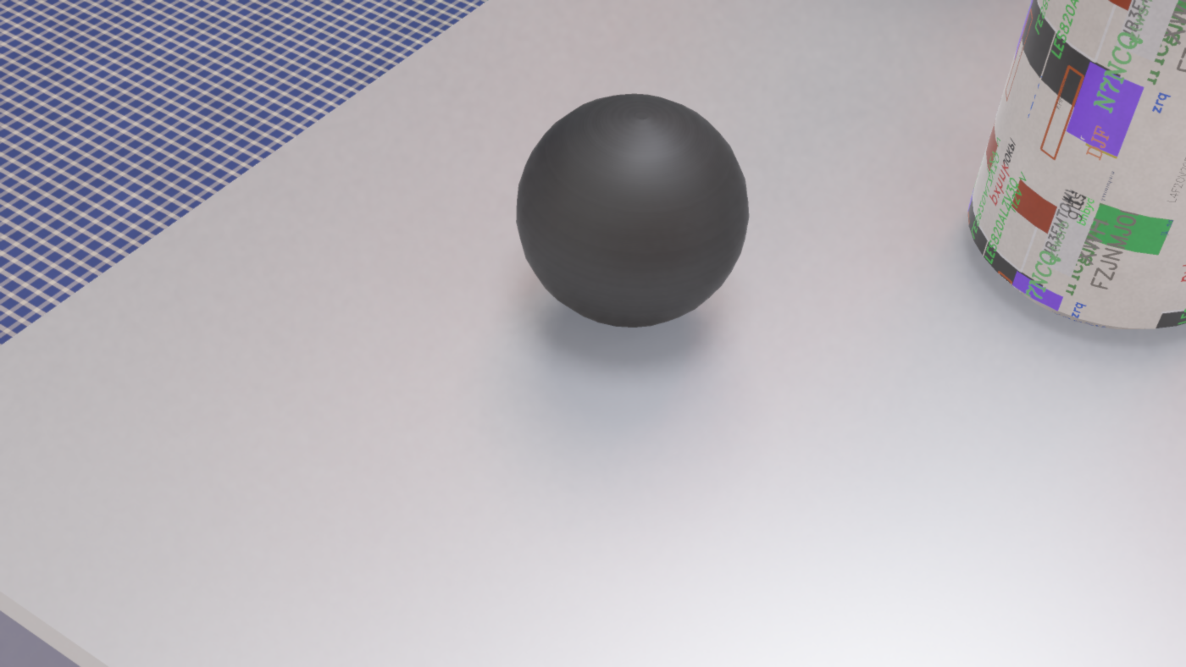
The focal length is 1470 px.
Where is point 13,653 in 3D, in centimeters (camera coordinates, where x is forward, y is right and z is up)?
(26.5, -10.4, -5.8)

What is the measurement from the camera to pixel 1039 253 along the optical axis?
1.016 ft

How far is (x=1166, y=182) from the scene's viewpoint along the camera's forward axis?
11.23 inches

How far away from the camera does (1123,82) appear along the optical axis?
27.6 centimetres

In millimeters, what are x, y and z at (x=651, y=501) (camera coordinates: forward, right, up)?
(278, 11, -32)

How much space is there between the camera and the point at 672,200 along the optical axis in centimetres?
27.9

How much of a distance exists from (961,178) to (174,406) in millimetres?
191

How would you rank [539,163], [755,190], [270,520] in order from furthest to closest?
[755,190]
[539,163]
[270,520]

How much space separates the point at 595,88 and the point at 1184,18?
15.3 centimetres

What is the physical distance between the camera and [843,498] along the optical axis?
0.281 m

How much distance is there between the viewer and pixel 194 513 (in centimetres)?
27.0

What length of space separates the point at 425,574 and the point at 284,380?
0.056 metres

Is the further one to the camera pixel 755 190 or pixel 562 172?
pixel 755 190

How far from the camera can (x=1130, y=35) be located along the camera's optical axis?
0.887 ft

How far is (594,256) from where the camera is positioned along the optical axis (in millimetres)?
282

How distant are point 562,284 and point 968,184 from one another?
4.67 inches

